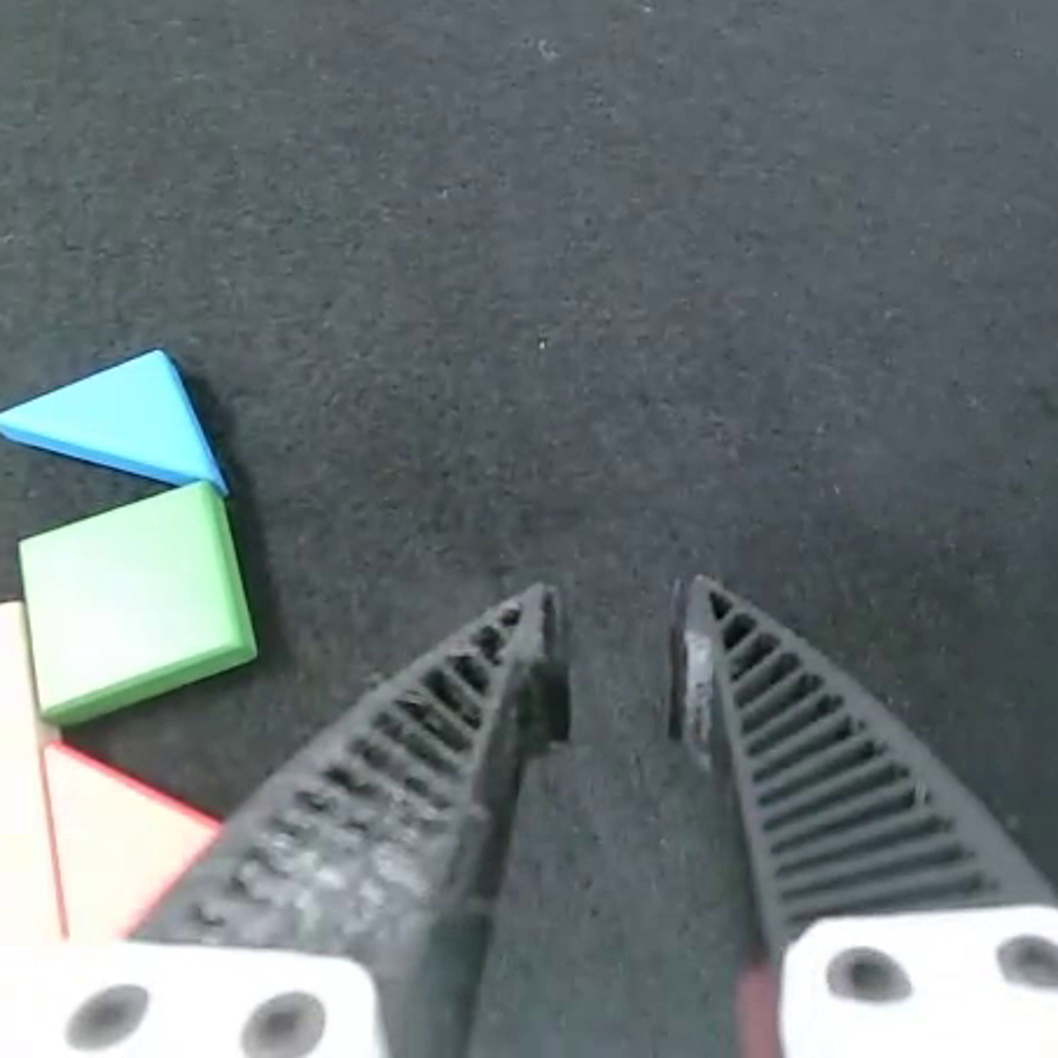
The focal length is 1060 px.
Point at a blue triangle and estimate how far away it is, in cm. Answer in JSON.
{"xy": [113, 423], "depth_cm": 20.3}
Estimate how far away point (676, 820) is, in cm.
17.4
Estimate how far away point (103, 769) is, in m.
0.177
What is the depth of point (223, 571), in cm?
18.9
